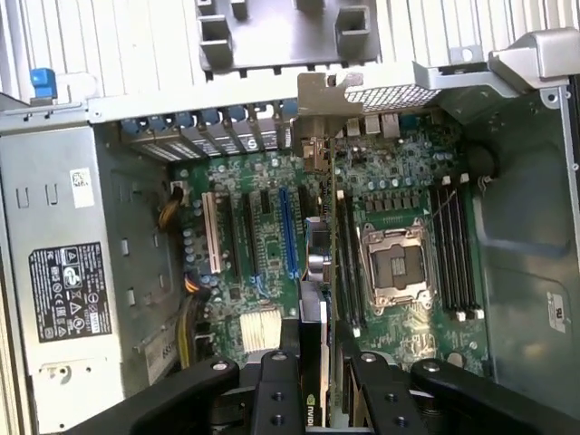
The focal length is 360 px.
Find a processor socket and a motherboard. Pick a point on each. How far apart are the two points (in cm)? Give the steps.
Processor socket: pixel (395, 256), depth ≈ 39.0 cm
Motherboard: pixel (248, 203), depth ≈ 38.5 cm
Offset in the image plane ≈ 16.9 cm
Depth offset = 39.0 - 38.5 = 0.5 cm
Total distance = √(offset in the image plane² + depth offset²) = √(16.9² + 0.5²) = 16.9 cm
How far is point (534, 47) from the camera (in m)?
0.246
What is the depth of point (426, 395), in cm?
10.4
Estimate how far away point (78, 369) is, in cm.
24.7
